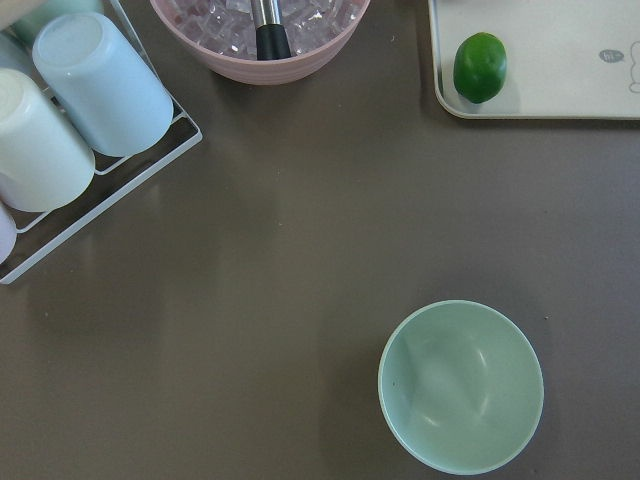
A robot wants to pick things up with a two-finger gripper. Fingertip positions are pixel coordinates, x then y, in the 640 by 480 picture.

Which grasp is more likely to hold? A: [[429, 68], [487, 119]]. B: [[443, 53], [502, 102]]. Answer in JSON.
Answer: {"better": "B", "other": "slips"}

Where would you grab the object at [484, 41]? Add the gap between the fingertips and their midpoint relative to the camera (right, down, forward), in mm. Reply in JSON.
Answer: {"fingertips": [[438, 86], [509, 63]], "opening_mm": 81, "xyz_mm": [155, -169, 468]}

